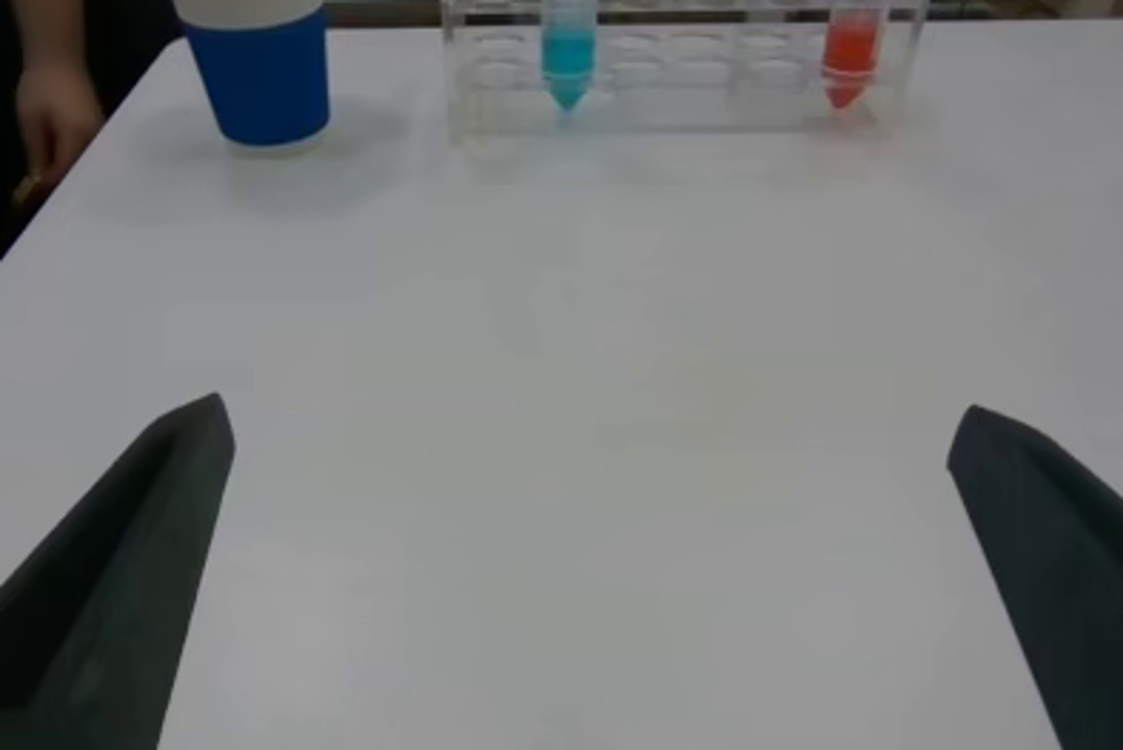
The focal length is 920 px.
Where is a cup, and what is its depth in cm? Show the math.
Pixel: (252, 27)
Opposite edges: (196, 56), (324, 51)
Apparent size = sqrt((324 - 196)**2 + (56 - 51)**2) = 128 px
Actual size ~ 6.1 cm
Distance from the camera = focal length * actual size / apparent size = 920 * 6.1 / 128 = 43.8 cm
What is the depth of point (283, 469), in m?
0.317
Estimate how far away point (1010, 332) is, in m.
0.366
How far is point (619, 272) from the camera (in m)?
0.400
